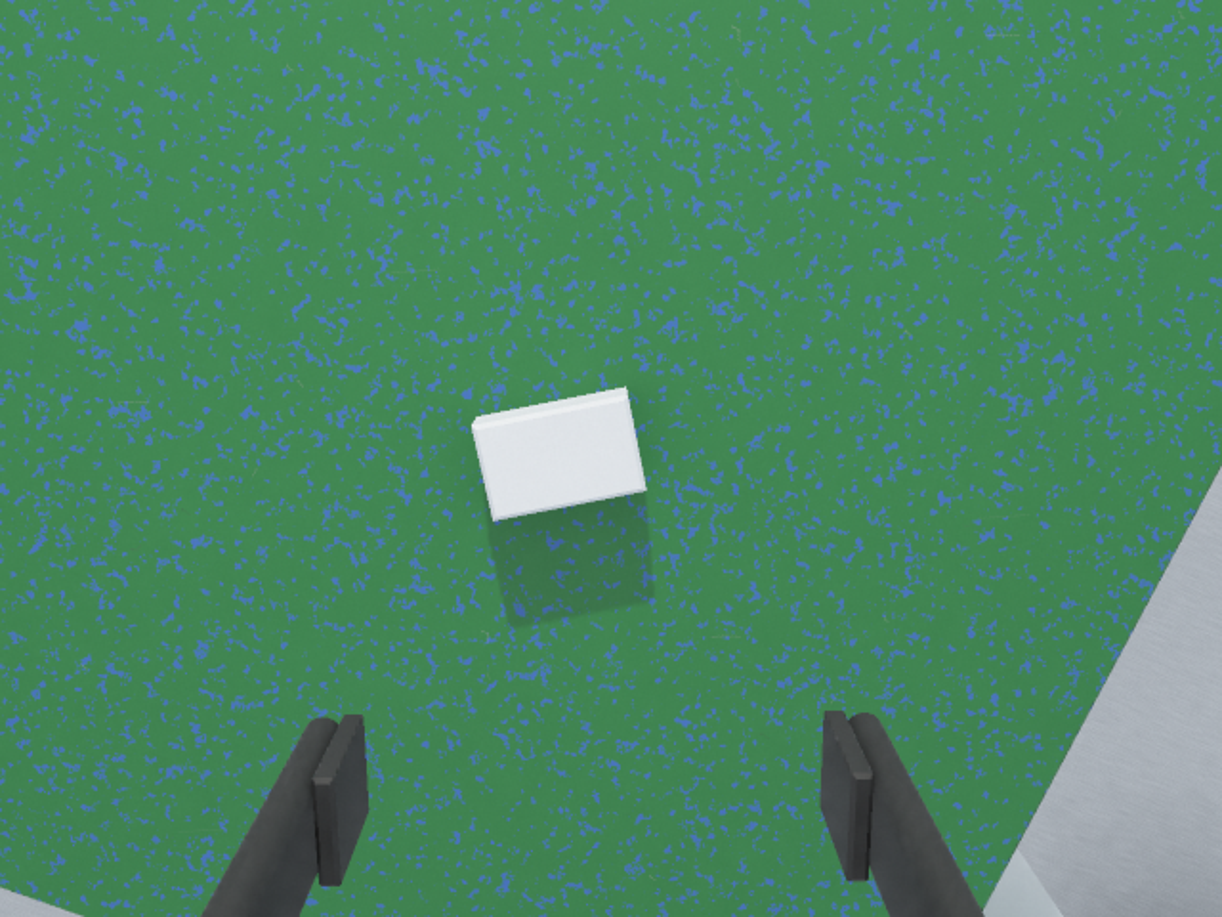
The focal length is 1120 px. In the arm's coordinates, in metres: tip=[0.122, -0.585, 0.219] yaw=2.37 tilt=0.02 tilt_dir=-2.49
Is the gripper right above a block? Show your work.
Block: pixel (558, 453)
Going straight down, the gripper lands at: (596, 423)
Error right in the picture: about -0.011 m
Error up in the picture: about -0.010 m
Picture right, in the arm's axes = (cos(yaw), sin(yaw)) = (cos(2.37), sin(2.37)) = (-0.717, 0.697)
Picture up, in the arm's axes = (-sin(yaw), cos(yaw)) = (-0.697, -0.717)
Move = error right * picture right + error up * picture up = -0.011 * (-0.717, 0.697) + (-0.010) * (-0.697, -0.717) = (0.015, 0.000) m
Target = tip + move = (0.122, -0.585) + (0.015, 0.000) = (0.137, -0.585) m
Length of the move = sqrt(0.015^2 + 0.000^2) = 0.015 m
Lined up (within 0.02 m)? 0.015 < 0.02, so yes
